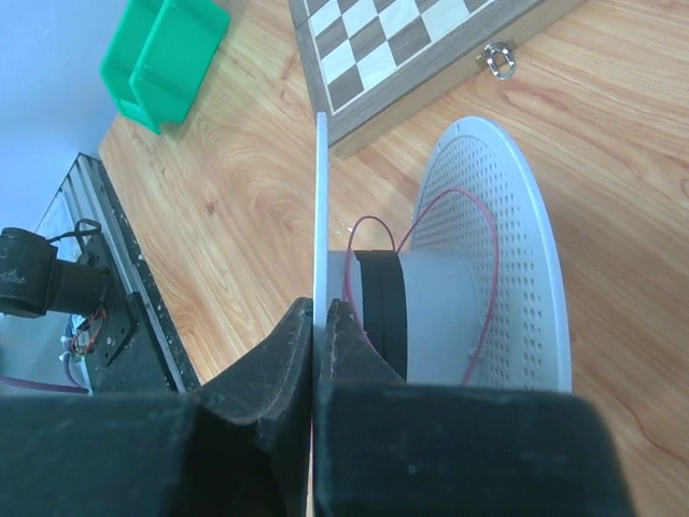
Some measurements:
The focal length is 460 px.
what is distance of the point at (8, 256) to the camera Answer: 47.4 cm
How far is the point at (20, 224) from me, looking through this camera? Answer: 78.3 cm
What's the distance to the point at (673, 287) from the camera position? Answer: 23.3 cm
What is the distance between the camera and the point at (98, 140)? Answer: 76.7 cm
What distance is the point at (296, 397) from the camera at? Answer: 8.0 cm
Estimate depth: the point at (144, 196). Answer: 59.3 cm
